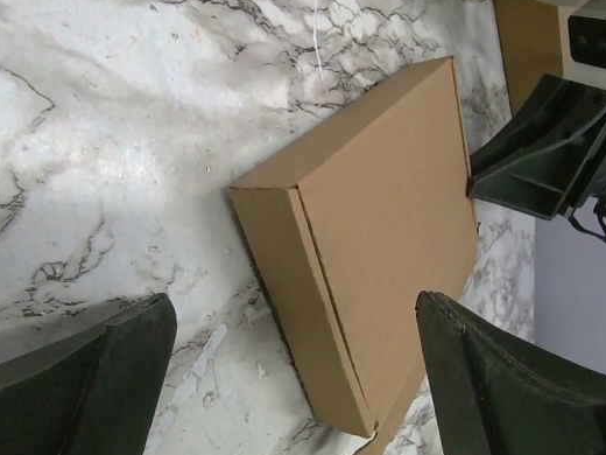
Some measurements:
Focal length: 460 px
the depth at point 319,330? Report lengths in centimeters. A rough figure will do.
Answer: It's roughly 19 cm from the lens.
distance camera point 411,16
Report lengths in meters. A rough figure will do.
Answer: It's roughly 0.32 m from the lens.
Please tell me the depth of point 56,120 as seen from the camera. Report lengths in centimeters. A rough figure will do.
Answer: 13 cm, roughly.
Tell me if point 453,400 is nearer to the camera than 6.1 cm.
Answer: Nope
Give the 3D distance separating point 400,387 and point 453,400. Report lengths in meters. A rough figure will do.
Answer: Roughly 0.13 m in a straight line.
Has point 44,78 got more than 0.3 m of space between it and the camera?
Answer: Nope
